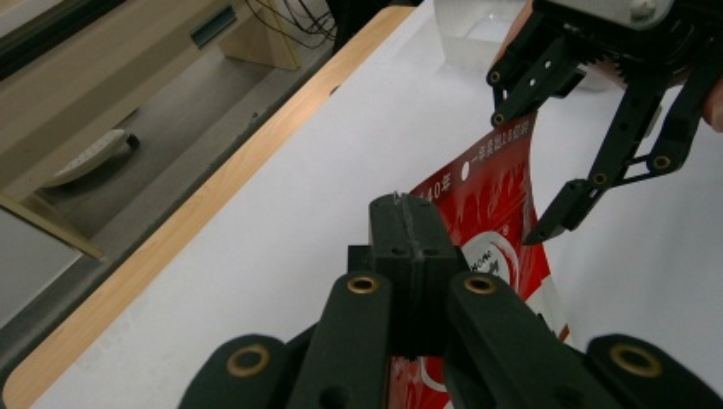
Input: Distance of pixel <17, 271> from the lens?
A: 130 millimetres B: 561 millimetres C: 1167 millimetres D: 270 millimetres
Output: C
Input: Length of the straight line joining pixel <17, 271> and pixel <214, 53>?
A: 2862 millimetres B: 1436 millimetres
Output: B
Input: Given pixel <214, 53> and pixel <694, 358>, return the one farther from the camera.
A: pixel <214, 53> B: pixel <694, 358>
Output: A
Input: Work out how far pixel <43, 241> is from the camera's viewpoint.
A: 4616 millimetres B: 2348 millimetres C: 1195 millimetres D: 608 millimetres
Output: C
